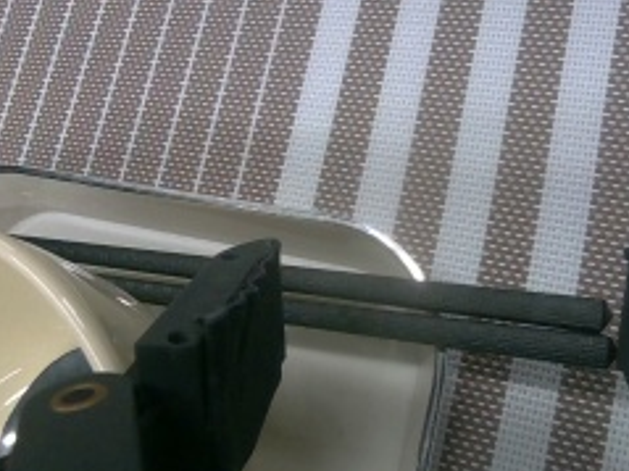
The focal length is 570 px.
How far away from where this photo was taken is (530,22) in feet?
0.458

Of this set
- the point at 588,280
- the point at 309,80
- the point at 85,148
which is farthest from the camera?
the point at 85,148

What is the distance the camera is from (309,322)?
117 millimetres

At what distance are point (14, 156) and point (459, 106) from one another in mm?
139

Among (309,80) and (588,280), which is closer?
(588,280)

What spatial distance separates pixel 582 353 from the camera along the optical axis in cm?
8.5

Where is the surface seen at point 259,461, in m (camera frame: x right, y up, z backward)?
(-0.013, -0.055, -0.142)

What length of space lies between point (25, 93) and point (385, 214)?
0.419ft

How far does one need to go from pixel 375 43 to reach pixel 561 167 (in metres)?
0.061

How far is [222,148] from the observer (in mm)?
166

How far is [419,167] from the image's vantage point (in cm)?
14.3

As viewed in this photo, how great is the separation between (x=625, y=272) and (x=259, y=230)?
0.088 m

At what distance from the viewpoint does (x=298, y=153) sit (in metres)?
0.156

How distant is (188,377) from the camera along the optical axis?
0.222 ft

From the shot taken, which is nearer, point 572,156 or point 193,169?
point 572,156

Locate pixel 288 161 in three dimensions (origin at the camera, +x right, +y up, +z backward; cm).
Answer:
(-0.6, 2.0, -15.7)

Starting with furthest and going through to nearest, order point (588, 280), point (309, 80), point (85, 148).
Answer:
1. point (85, 148)
2. point (309, 80)
3. point (588, 280)

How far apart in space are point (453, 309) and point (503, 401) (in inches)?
1.26

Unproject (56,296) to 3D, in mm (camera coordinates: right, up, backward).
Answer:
(-36, -9, -88)

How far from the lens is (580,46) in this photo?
13.4cm

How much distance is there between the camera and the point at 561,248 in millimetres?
127

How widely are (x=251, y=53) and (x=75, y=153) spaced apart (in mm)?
62

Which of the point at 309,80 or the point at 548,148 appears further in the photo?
the point at 309,80
